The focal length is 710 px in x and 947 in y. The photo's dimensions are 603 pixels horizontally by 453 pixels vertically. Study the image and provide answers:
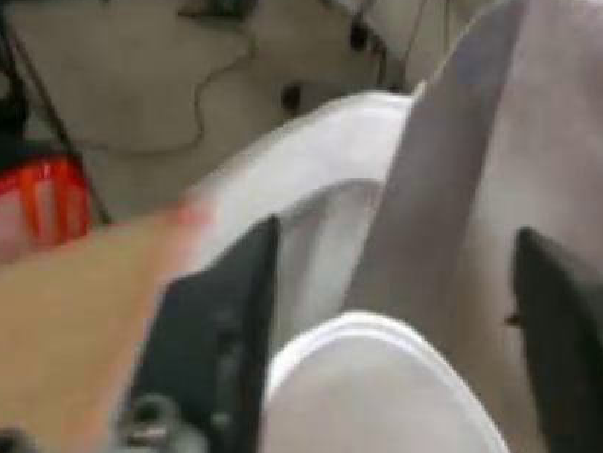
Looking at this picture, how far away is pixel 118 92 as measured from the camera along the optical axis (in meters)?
2.528

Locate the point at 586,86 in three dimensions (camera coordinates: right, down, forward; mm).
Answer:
(138, -51, 340)

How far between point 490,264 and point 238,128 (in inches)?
82.67

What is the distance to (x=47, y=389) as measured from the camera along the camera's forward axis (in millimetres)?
548

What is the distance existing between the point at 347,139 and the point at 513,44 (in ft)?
0.433

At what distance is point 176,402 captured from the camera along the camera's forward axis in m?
0.088

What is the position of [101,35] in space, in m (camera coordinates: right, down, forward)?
(-0.751, -0.539, 2.784)

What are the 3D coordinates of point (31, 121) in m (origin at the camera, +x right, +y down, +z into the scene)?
(-0.841, -0.244, 2.302)

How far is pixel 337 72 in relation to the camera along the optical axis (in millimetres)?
2810

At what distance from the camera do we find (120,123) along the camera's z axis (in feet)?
7.882

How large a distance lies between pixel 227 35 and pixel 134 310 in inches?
93.29

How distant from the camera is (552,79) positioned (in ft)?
1.136

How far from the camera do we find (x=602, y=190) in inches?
13.92

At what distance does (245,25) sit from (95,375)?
250.9 centimetres

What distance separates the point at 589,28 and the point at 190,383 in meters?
0.292

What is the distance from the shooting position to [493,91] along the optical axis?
355 millimetres

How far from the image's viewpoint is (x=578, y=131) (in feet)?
1.149
